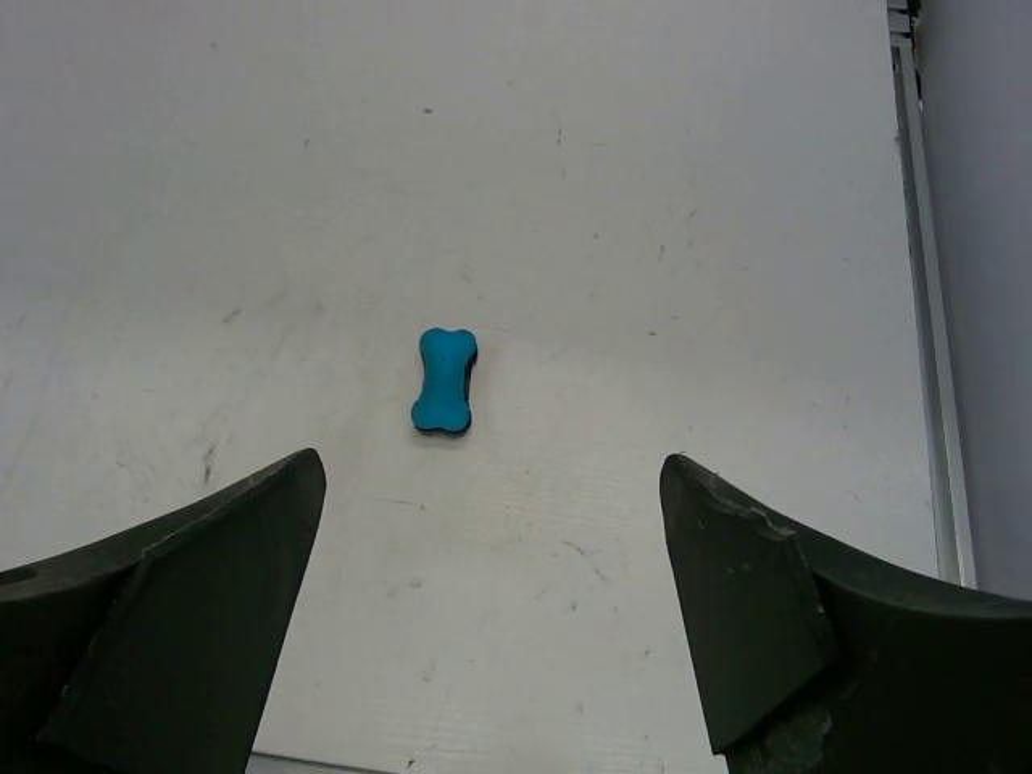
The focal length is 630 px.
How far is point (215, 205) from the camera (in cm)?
49.5
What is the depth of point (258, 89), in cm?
53.3
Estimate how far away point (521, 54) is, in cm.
54.5
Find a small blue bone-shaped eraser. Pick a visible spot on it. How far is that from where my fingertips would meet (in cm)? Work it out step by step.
Where the fingertips would meet: at (489, 467), depth ≈ 14.9 cm
Small blue bone-shaped eraser: at (449, 350), depth ≈ 42.9 cm
Ahead = object depth - fingertip depth = 42.9 - 14.9 = 28.0 cm
Right of the fingertips ≈ -3.9 cm
Down from the fingertips ≈ -4.8 cm
Straight-line distance = √(ahead² + right² + down²) = √(28.0² + (-3.9)² + (-4.8)²) = 28.7 cm
